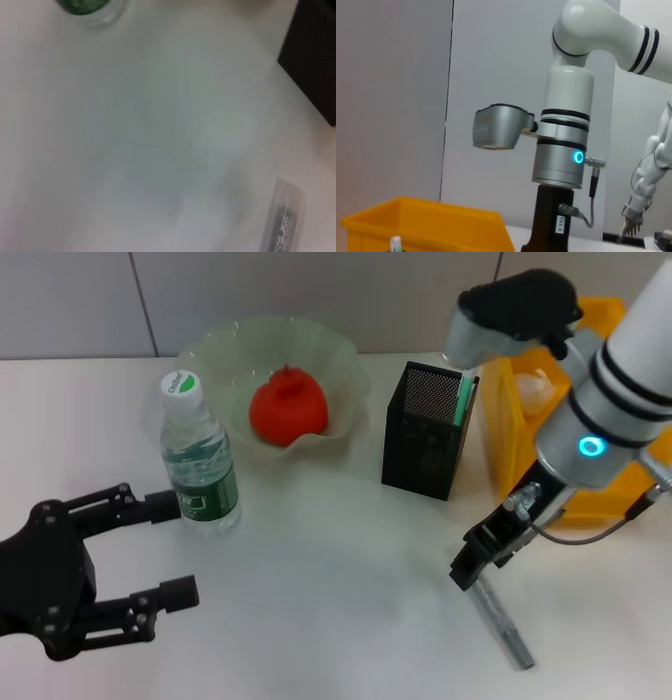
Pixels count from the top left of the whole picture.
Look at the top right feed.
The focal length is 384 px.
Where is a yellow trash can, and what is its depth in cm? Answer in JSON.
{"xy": [428, 228], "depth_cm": 63.0}
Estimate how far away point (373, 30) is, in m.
0.66
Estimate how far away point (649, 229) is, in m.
2.57
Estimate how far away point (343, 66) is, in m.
0.59
